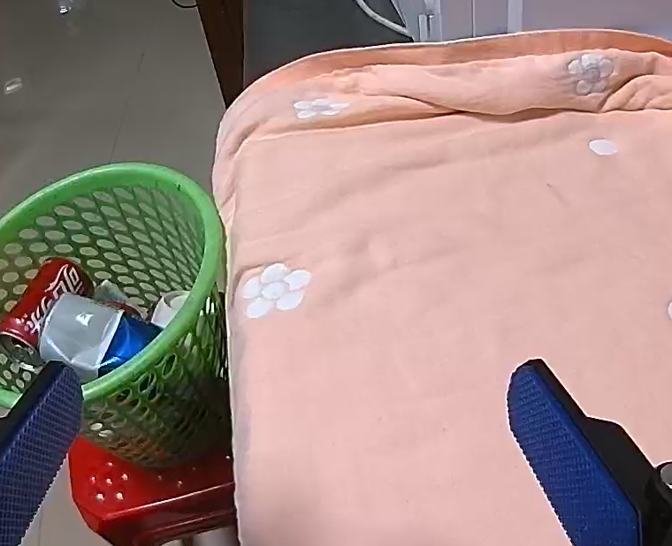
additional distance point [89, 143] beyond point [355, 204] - 145 cm.
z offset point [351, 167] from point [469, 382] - 12 cm.
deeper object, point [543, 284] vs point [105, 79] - Point [105, 79].
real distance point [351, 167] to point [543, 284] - 17 cm.
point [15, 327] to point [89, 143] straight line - 161 cm.
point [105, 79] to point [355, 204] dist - 218 cm.
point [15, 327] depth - 43 cm.
